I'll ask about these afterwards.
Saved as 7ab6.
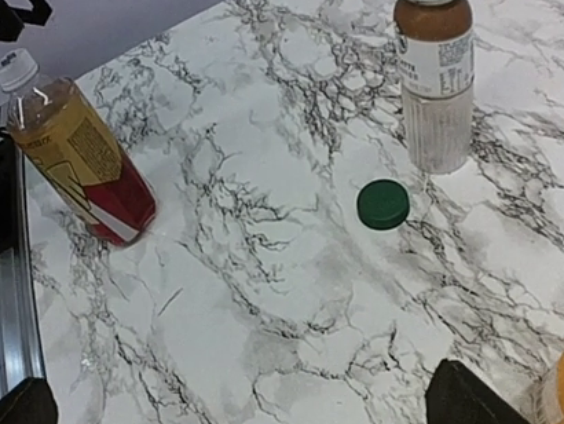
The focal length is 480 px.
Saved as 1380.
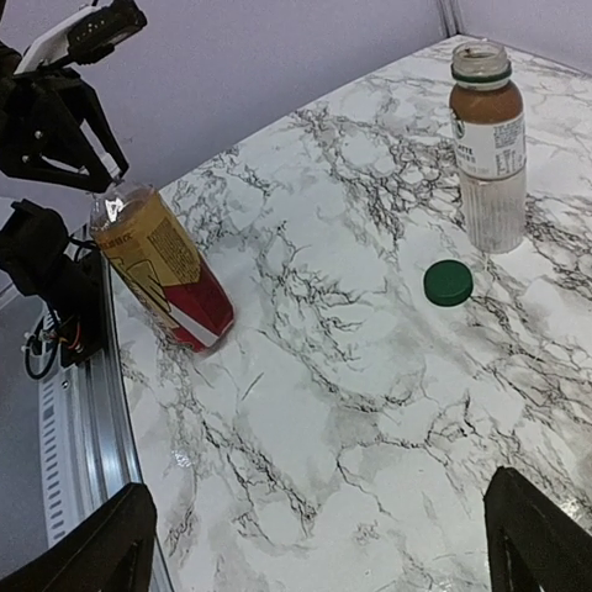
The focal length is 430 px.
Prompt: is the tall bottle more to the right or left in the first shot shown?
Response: left

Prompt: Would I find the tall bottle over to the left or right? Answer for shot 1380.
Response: right

